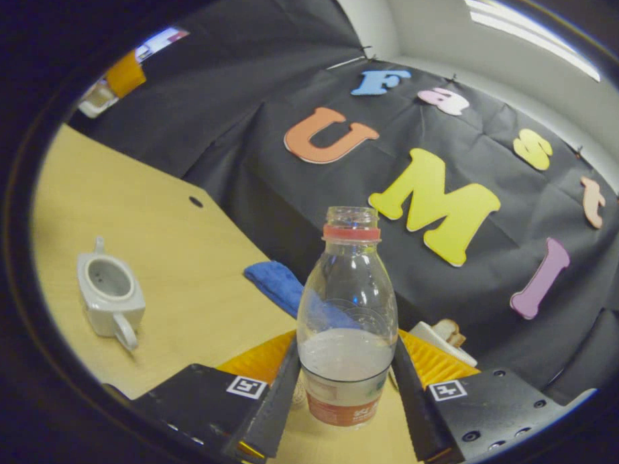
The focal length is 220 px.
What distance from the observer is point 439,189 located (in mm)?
572

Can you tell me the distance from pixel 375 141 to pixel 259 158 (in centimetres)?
46.0

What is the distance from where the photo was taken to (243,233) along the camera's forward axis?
759 mm

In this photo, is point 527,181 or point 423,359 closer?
point 423,359

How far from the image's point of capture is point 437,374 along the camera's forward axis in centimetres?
6.4

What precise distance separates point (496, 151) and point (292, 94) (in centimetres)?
101.8

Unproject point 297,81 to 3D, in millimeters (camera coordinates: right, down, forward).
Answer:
(-122, -941, 919)

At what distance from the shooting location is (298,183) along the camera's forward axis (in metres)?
0.734

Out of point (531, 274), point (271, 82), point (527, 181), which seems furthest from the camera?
point (271, 82)

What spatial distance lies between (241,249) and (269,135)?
57.2 centimetres

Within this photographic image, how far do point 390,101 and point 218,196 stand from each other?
91.8 cm

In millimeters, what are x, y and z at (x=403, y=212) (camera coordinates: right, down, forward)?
(276, -66, 595)

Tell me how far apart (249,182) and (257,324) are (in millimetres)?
626

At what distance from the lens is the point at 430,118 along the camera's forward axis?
2.235 ft

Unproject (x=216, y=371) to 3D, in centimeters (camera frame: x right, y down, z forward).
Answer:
(-4.7, 6.9, 7.1)

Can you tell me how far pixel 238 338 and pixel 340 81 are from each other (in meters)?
1.358

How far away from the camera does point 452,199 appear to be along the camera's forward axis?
0.548 meters

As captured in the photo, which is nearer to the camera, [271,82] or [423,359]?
[423,359]

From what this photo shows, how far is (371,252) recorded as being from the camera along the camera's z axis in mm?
113

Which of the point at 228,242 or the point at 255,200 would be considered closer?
the point at 228,242

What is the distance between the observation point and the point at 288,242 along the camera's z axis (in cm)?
68.8

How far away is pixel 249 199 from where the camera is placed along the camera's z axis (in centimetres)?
78.6

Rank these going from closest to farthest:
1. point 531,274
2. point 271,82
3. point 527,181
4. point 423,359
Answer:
point 423,359 → point 531,274 → point 527,181 → point 271,82
